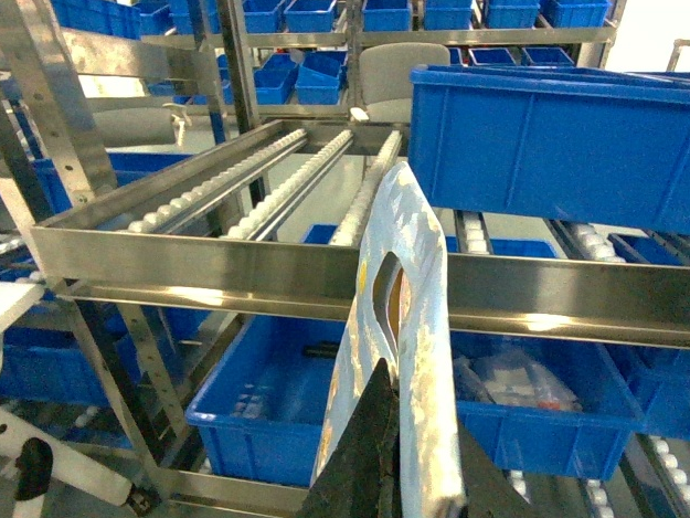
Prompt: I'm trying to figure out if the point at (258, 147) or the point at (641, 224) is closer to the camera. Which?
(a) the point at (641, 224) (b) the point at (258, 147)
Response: a

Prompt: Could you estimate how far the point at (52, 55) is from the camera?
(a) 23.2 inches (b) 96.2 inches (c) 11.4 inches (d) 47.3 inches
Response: a

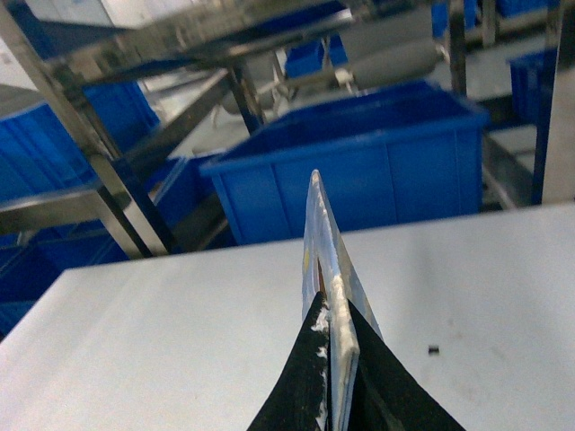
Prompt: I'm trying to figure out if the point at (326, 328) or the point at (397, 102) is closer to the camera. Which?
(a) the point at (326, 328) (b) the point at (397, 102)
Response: a

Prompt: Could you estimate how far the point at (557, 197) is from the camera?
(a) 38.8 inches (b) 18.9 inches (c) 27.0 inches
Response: b

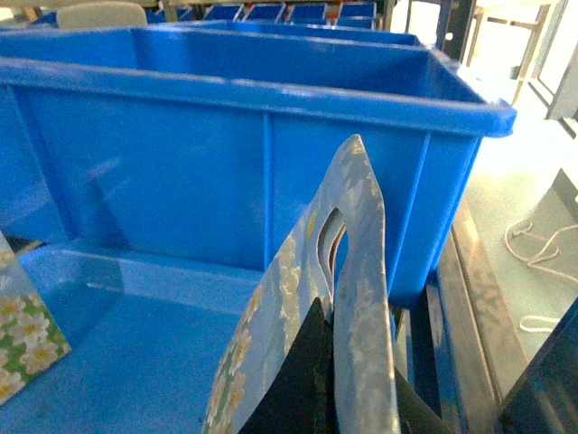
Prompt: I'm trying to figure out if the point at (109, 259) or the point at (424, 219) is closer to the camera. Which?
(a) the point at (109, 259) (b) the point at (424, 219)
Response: b

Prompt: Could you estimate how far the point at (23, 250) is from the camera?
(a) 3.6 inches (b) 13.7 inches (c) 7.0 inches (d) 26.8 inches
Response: b

